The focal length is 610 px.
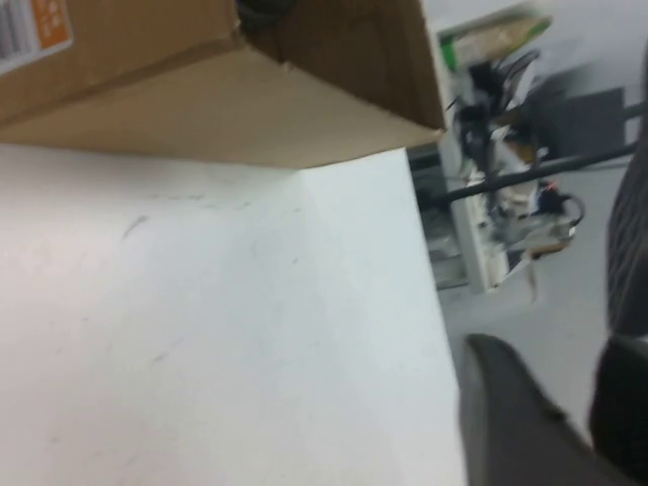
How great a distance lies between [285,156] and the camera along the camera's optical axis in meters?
0.422

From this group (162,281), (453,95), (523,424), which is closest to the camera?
(523,424)

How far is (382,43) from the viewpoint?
0.465 m

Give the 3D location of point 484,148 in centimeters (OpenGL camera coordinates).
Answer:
(41.1, 27.2, -154.8)

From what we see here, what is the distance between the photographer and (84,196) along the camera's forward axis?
0.946 ft

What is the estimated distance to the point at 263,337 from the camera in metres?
0.404

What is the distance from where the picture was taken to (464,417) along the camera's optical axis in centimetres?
8.4

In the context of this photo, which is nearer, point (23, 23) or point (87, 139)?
point (23, 23)

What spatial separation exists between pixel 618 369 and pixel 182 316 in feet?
0.853

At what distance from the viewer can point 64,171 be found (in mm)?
281

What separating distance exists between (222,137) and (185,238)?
6.8cm

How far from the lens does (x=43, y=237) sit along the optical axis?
263 millimetres

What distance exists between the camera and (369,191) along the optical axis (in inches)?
26.51

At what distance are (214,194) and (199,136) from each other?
86 mm

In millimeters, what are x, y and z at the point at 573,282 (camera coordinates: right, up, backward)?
(1146, -120, -2803)

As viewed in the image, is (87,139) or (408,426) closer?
(87,139)

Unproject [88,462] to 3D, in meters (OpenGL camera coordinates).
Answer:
(-0.096, -0.086, -0.258)

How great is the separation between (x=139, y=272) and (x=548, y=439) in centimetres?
26.2

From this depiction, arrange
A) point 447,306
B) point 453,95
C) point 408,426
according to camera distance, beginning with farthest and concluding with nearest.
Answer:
point 447,306, point 453,95, point 408,426

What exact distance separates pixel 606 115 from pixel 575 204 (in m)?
0.929

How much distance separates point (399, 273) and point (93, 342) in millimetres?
479

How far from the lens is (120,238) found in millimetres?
303

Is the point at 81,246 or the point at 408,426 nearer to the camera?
the point at 81,246
